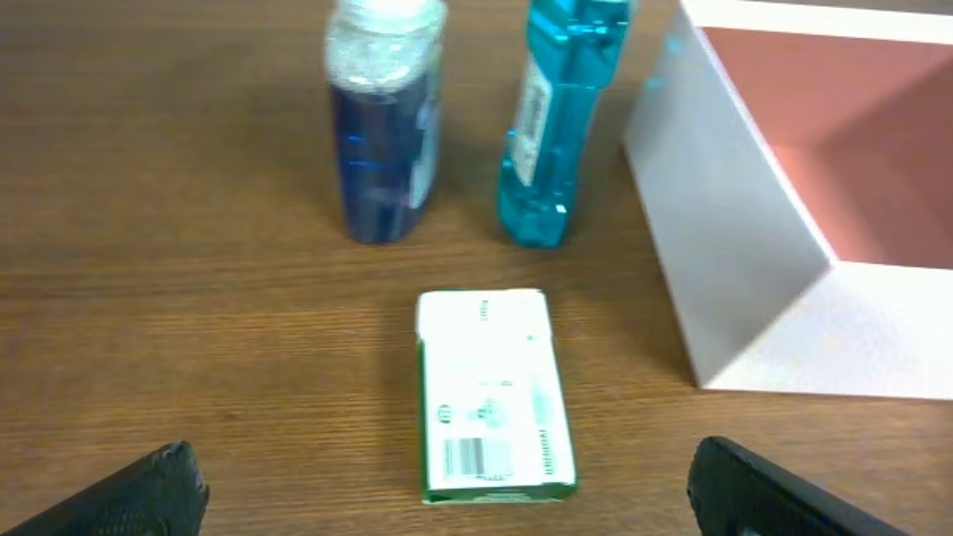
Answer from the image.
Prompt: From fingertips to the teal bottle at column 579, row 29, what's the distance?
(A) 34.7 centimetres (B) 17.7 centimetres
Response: (B) 17.7 centimetres

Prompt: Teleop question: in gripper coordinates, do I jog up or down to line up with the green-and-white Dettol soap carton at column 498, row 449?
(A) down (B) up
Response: (A) down

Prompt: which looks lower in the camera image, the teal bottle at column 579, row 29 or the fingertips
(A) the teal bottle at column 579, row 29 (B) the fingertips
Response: (B) the fingertips

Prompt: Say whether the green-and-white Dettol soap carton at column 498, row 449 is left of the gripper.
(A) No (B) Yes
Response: (A) No

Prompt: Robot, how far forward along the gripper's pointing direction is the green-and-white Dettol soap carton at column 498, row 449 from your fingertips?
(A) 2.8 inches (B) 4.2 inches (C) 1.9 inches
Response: (A) 2.8 inches

